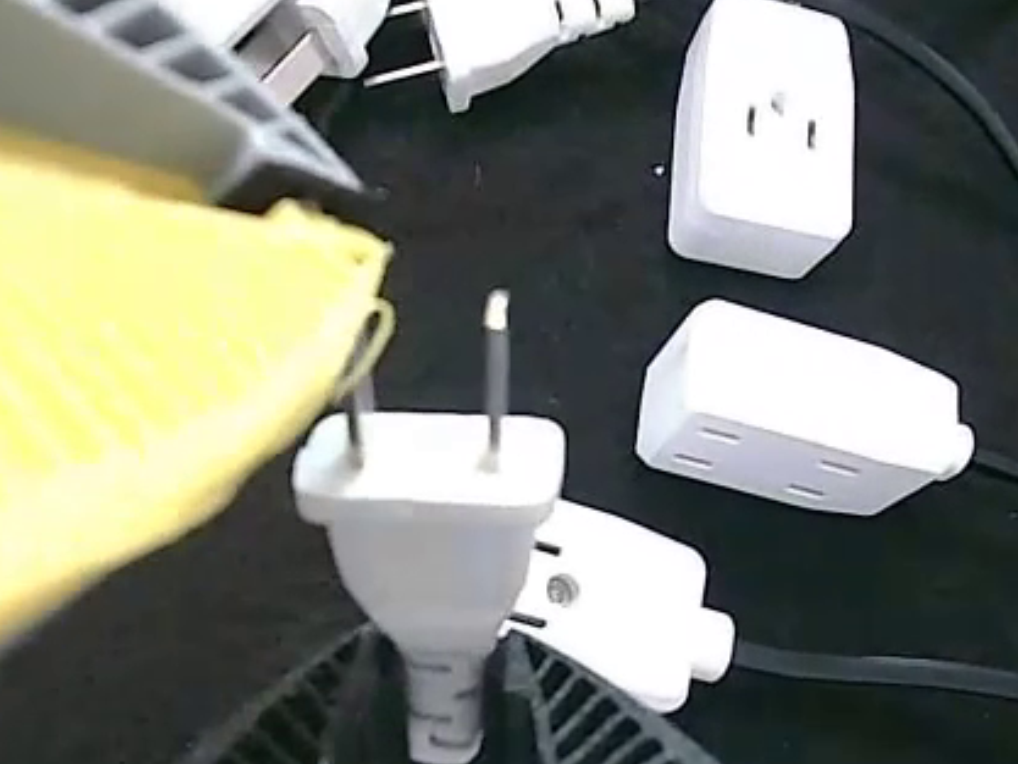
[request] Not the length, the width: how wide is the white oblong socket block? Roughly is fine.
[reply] 3 cm
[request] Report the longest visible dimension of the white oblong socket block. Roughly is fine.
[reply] 6 cm
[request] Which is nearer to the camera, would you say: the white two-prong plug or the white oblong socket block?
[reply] the white two-prong plug
